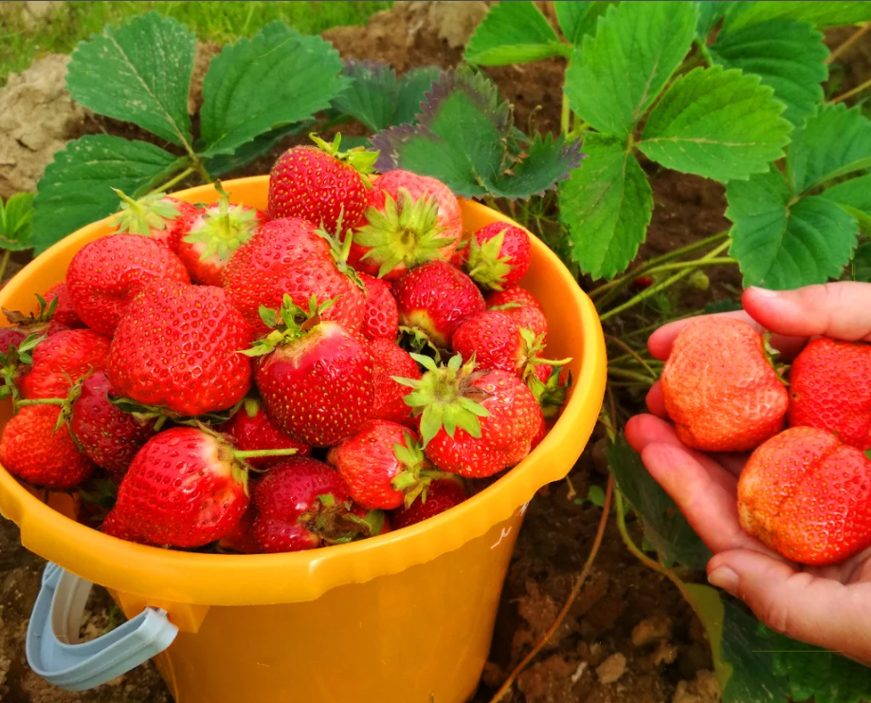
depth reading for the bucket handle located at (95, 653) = 38 centimetres.
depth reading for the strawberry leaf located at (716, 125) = 51 centimetres.
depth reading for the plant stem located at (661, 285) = 61 centimetres.
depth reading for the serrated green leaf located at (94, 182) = 56 centimetres.
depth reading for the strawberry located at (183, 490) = 37 centimetres.
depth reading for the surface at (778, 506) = 45 centimetres.
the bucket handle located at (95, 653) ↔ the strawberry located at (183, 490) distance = 7 centimetres.
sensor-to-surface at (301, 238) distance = 41 centimetres.
